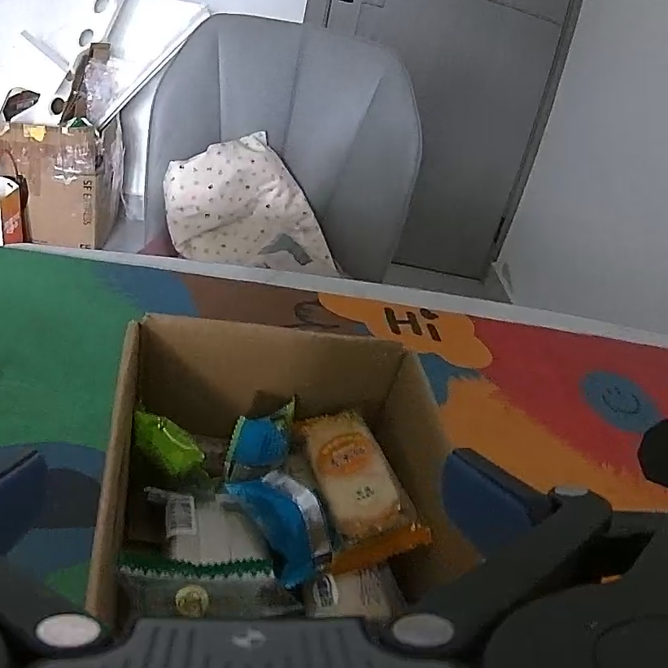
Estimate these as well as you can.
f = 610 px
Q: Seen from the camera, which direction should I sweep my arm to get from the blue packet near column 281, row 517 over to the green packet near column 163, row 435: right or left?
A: left
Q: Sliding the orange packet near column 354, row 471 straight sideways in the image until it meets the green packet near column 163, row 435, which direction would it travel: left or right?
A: left
